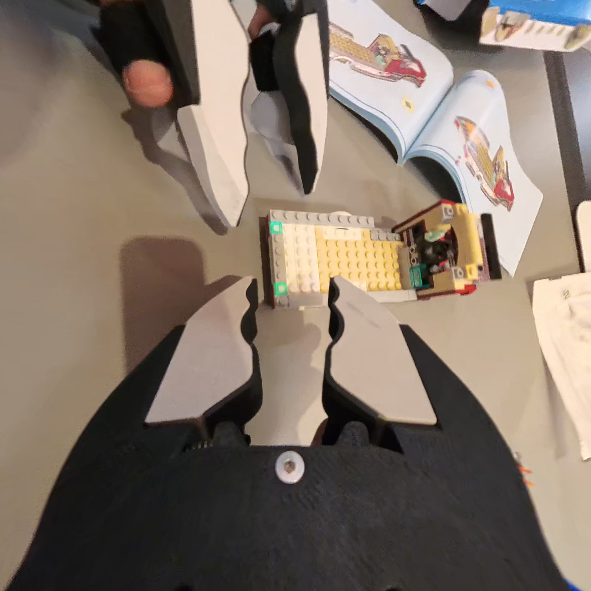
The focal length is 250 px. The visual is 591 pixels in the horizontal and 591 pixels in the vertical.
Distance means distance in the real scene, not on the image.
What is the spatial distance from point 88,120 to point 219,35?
120 mm

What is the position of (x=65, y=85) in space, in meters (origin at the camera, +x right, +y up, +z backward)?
(-0.145, 0.132, -0.156)

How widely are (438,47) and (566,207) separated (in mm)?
251

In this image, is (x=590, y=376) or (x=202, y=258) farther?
(x=590, y=376)

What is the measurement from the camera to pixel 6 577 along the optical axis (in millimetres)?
121

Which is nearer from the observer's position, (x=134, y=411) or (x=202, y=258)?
(x=134, y=411)

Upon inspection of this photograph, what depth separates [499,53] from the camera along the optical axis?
312mm

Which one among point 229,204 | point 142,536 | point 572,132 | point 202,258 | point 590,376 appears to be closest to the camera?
point 142,536

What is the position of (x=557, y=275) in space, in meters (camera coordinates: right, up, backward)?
(0.310, 0.024, -0.294)

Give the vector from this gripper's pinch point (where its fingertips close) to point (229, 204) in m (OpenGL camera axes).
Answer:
(-0.033, 0.039, 0.016)

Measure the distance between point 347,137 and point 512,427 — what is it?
317 mm

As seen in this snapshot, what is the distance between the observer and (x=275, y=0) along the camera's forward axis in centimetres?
11.9

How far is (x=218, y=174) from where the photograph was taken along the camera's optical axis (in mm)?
117

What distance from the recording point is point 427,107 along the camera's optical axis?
237 mm

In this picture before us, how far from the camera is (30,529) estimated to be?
12.6 centimetres

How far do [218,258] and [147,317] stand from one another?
0.191 feet

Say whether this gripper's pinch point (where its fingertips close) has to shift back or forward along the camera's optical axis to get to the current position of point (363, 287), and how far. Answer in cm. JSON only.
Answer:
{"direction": "forward", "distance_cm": 3.6}

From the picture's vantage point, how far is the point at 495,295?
0.843 ft

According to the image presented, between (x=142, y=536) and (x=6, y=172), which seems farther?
(x=6, y=172)

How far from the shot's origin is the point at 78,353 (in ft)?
0.463

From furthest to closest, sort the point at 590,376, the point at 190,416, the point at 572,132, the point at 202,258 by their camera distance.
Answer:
the point at 572,132 → the point at 590,376 → the point at 202,258 → the point at 190,416

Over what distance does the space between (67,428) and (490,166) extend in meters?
0.399

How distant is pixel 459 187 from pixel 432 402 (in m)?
0.227

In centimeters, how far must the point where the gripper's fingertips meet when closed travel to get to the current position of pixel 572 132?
48.4

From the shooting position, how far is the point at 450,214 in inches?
6.22

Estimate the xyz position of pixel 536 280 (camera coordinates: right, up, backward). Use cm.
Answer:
(27.3, 1.7, -28.1)

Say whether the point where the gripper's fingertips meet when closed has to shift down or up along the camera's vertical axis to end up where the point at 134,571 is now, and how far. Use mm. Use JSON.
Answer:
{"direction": "down", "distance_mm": 51}
